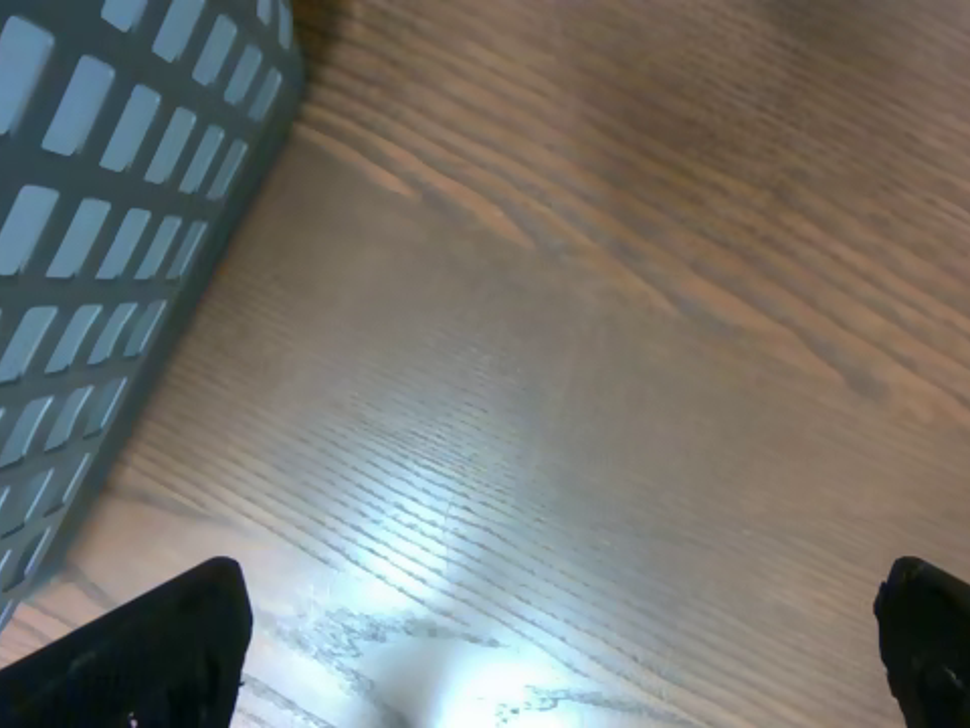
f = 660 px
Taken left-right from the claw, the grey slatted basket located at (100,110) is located 12.4 cm to the left.
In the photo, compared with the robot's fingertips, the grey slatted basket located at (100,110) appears higher.
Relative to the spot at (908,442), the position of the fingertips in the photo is lower.
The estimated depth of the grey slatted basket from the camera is 17.7 cm.
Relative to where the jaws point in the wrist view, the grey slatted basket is 5.7 cm up.
